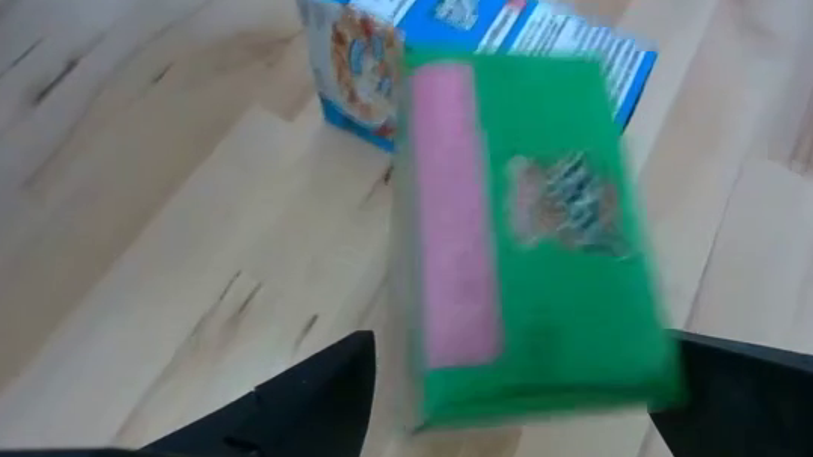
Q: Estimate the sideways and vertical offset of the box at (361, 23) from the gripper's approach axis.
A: 4.3 centimetres to the left, 7.7 centimetres up.
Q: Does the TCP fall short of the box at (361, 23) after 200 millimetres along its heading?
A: No.
